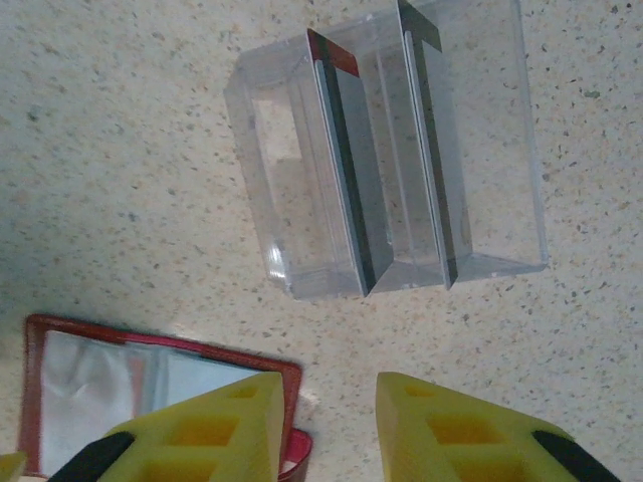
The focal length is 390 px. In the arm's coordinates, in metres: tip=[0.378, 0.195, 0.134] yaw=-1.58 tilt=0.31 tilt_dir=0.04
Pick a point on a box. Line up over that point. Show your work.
Box: at (383, 126)
Spot straight below the gripper: (331, 275)
Gap right in the image ≈ 0.027 m
Gap up in the image ≈ 0.077 m
Image right, in the arm's axes = (cos(yaw), sin(yaw)) = (cos(-1.58), sin(-1.58)) = (-0.009, -1.000)
Image up, in the arm's axes = (-sin(yaw), cos(yaw)) = (1.000, -0.009)
Move = gap right × image right + gap up × image up = 0.027 × (-0.009, -1.000) + 0.077 × (1.000, -0.009) = (0.077, -0.028) m
Target = tip + move = (0.378, 0.195) + (0.077, -0.028) = (0.455, 0.167) m
Distance to move = √(0.077² + (-0.028)²) = 0.082 m
Lined up before the move (within 0.02 m)? 0.082 ≥ 0.02, so no
